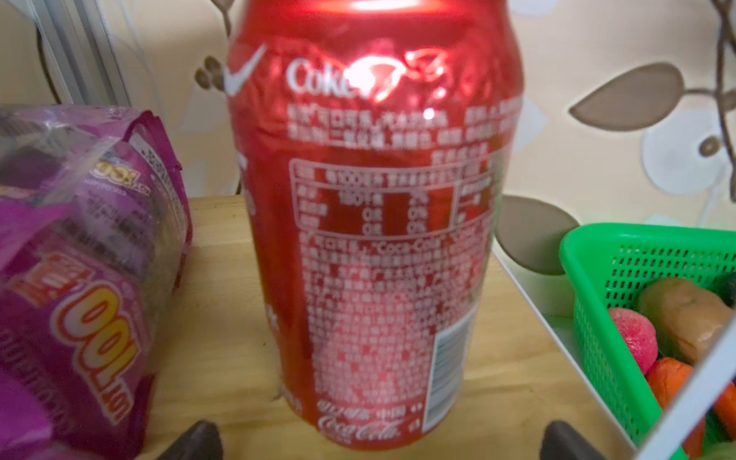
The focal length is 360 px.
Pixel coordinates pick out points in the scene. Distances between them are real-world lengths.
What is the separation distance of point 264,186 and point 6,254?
0.201 feet

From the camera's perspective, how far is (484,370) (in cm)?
13.3

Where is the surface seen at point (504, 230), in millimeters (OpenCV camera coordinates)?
(141, 1, 362)

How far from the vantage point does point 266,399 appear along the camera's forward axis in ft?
0.416

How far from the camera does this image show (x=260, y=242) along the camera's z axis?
82 mm

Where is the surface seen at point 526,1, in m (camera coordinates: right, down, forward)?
(0.121, -0.162, 0.270)

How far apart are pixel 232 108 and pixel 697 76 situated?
36.3cm

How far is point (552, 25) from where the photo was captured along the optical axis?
27.4 centimetres

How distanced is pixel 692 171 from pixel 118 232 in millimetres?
419

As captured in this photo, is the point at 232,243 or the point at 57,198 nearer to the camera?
the point at 57,198

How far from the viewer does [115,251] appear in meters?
0.117

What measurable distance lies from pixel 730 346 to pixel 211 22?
1.240 ft

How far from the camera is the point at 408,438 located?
103mm

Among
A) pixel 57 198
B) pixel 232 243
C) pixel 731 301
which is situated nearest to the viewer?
pixel 57 198

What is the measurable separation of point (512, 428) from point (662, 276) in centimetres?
32.8

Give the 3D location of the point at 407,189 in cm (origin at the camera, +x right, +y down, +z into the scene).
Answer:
(0.7, -0.7, 6.3)

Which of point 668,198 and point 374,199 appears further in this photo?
point 668,198

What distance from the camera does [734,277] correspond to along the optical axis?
309mm

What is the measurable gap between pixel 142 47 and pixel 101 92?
5.9 cm

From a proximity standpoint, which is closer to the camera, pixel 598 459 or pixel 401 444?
pixel 598 459

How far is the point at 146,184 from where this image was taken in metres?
0.151

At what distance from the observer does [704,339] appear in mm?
269

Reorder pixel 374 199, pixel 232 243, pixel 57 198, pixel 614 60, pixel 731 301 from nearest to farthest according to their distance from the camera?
pixel 374 199 < pixel 57 198 < pixel 232 243 < pixel 614 60 < pixel 731 301
